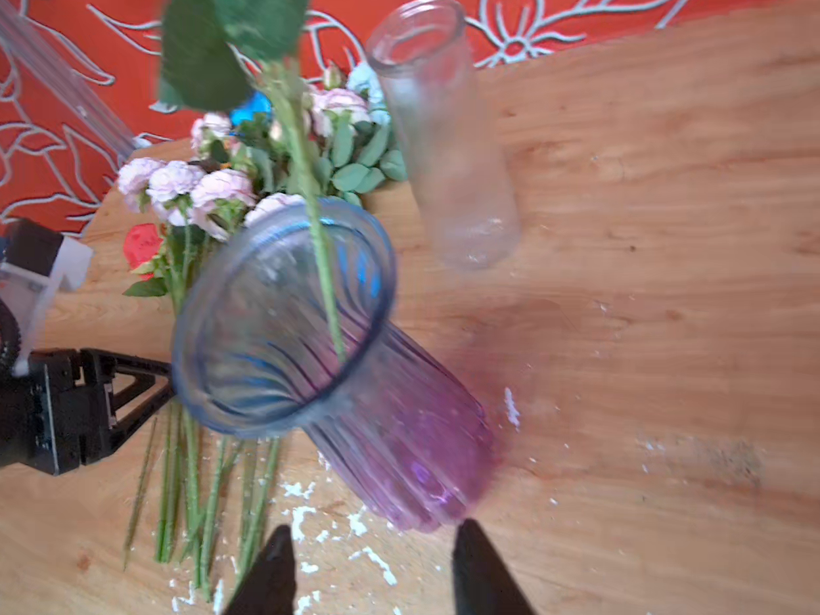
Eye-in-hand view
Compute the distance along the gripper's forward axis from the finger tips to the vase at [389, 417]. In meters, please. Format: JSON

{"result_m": 0.103}

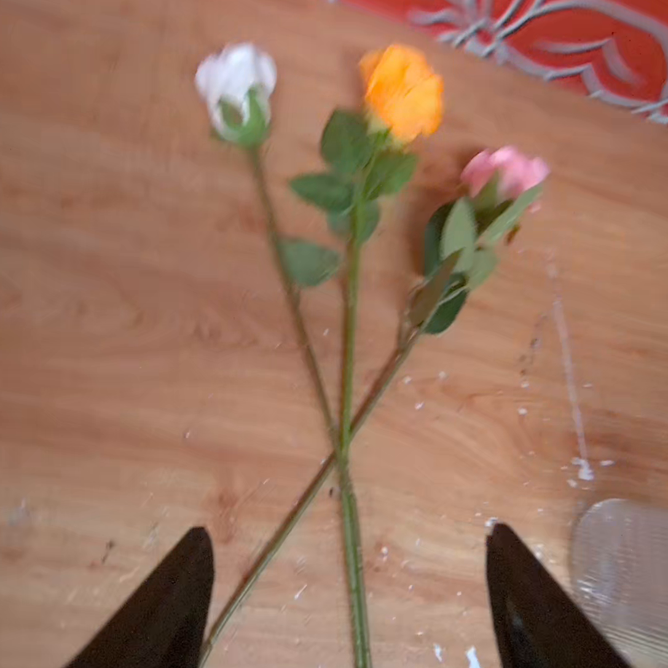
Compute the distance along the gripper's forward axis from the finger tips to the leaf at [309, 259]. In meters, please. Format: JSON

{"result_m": 0.223}

